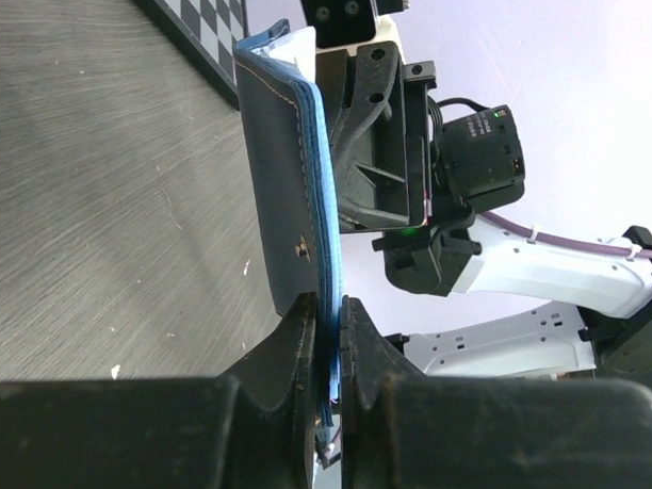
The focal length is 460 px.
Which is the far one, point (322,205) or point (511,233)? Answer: point (511,233)
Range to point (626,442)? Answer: roughly 31 mm
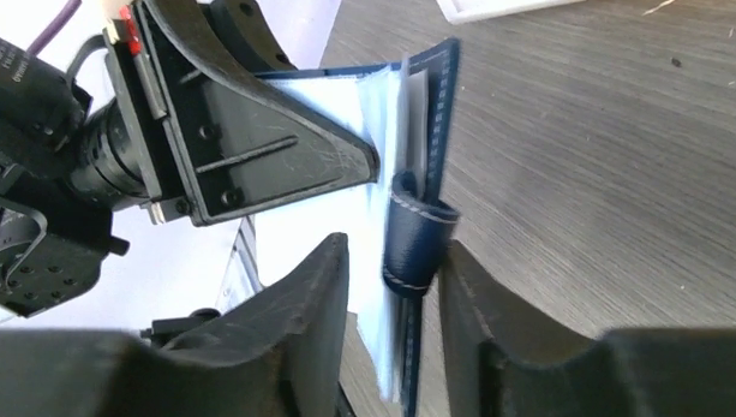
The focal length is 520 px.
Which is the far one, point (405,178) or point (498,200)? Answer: point (498,200)
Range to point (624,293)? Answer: roughly 255 mm
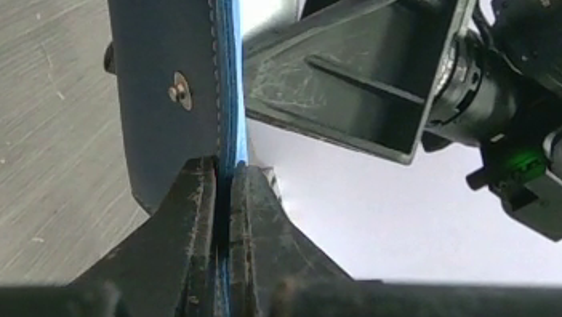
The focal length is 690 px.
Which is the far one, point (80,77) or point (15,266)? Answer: point (80,77)
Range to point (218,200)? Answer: roughly 124 mm
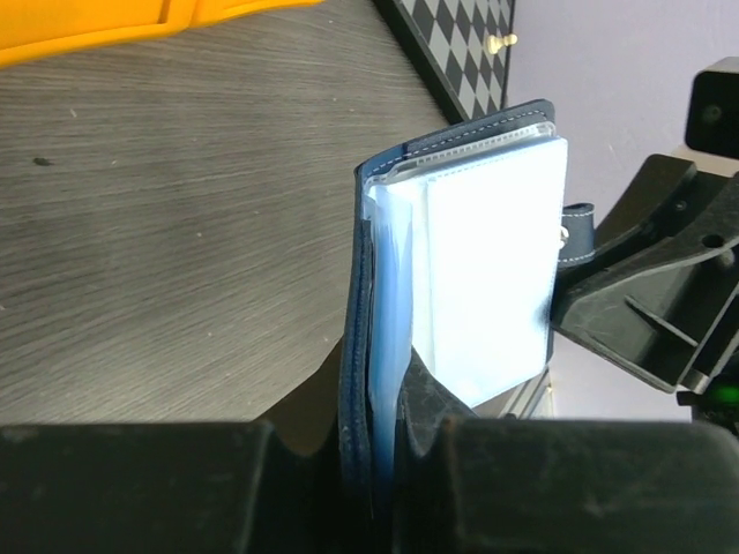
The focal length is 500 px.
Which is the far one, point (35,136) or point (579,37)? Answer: point (579,37)
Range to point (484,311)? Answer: roughly 167 mm
